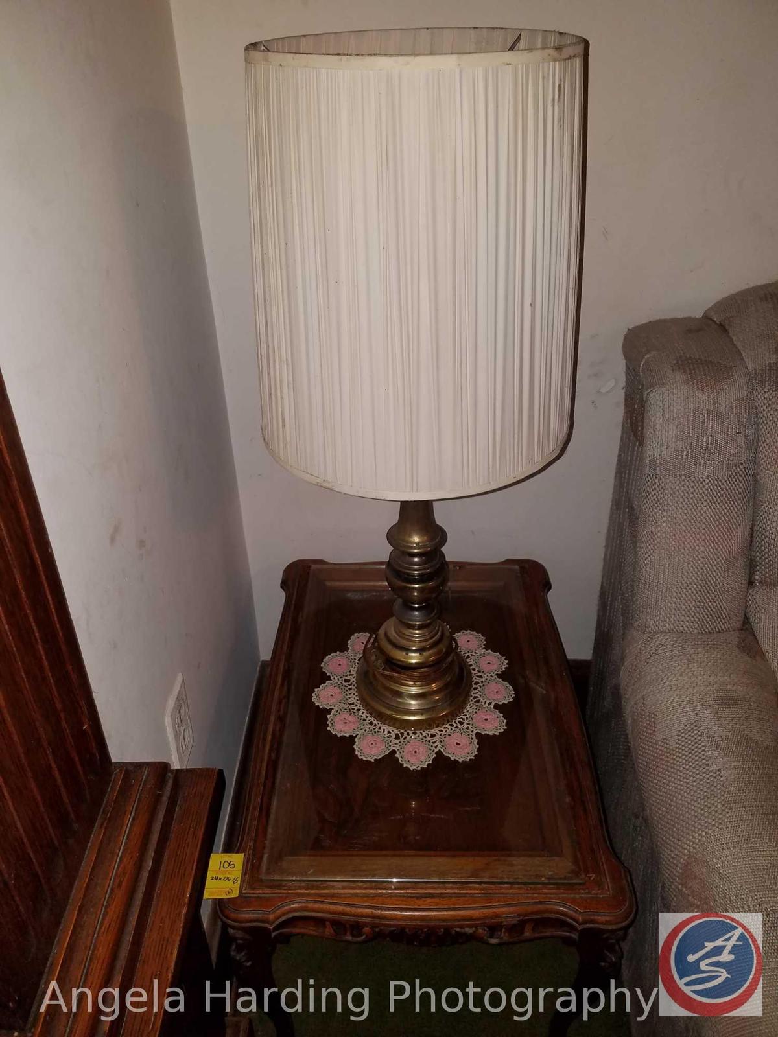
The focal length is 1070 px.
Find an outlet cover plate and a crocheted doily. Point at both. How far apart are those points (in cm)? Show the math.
Outlet cover plate: pixel (179, 724), depth ≈ 141.3 cm
Crocheted doily: pixel (415, 741), depth ≈ 142.2 cm
Offset in the image plane ≈ 31.4 cm
Depth offset = 142.2 − 141.3 = 0.9 cm
Distance = √(offset in the image plane² + depth offset²) = √(31.4² + 0.9²) = 31.4 cm
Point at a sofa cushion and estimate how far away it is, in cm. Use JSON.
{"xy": [689, 476], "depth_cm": 136.8}
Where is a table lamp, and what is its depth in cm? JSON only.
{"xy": [417, 293], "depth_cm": 107.6}
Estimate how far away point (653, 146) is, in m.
1.492
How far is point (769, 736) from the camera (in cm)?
128.0
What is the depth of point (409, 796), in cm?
135.8
